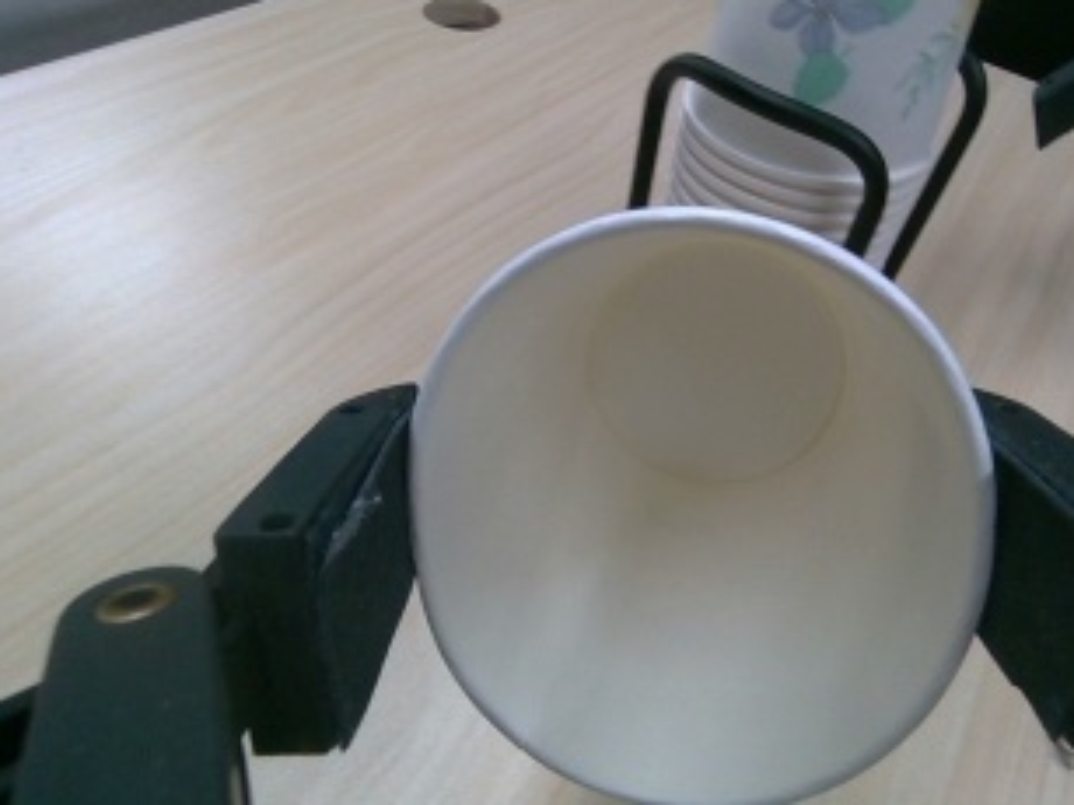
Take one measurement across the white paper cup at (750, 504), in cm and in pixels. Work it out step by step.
True size ≈ 6.4 cm
Edge pixels: (414, 504), (991, 504)
Size in the image = 991 − 414 = 577 px
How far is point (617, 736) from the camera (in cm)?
9.0
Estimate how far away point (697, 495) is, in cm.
13.6
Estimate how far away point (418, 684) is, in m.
0.20
